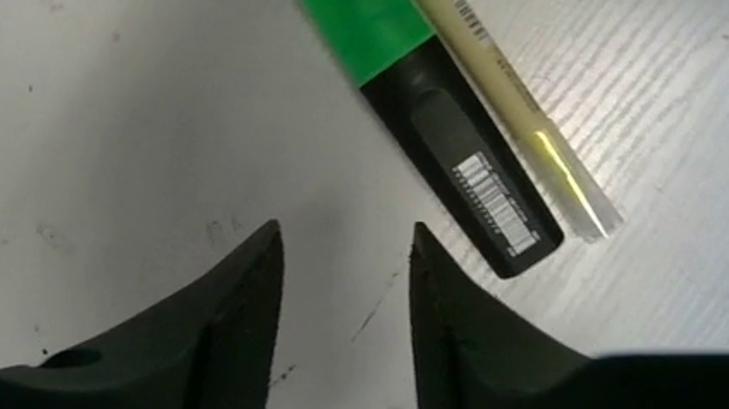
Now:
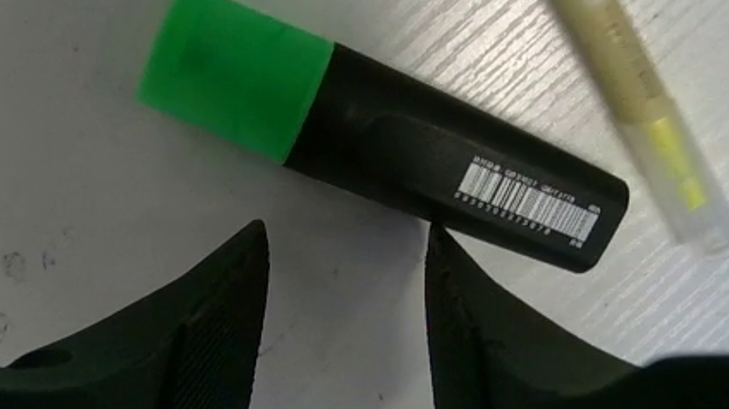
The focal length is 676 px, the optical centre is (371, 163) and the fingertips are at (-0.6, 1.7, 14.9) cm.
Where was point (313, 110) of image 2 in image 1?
[391, 67]
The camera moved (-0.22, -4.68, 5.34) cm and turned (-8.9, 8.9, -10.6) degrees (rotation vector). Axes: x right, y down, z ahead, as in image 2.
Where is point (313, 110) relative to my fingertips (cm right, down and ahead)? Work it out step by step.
Match in image 1: (391, 67)
Lens distortion: small
Without the rotation = (391, 67) rotated by (8.9, -8.9, 10.6) degrees = (313, -48)
Disparity in y = -48 − 110 = -158 px
Pixels from centre = -48 − 163 = -211 px
Depth = (focal length × move down − pixels from centre × move ahead) ÷ disparity = (676 × (-4.68) − (-211) × 5.34) ÷ (-158) = (-3163.68 − (-1126.74)) ÷ (-158) = -2036.94 ÷ (-158) = 12.9 cm
Right of the camera = (x − centre x) × depth ÷ focal length = (313 − 371) × 12.9 ÷ 676 = -1.1 cm
Down from the camera = (y − centre y) × depth ÷ focal length = (110 − 163) × 12.9 ÷ 676 = -1.0 cm
Offset = (right, down, depth) − fingertips = (-1.1, -1.0, 12.9) − (-0.6, 1.7, 14.9) = (-0.5, -2.7, -2.0) cm
Between the fingers? no
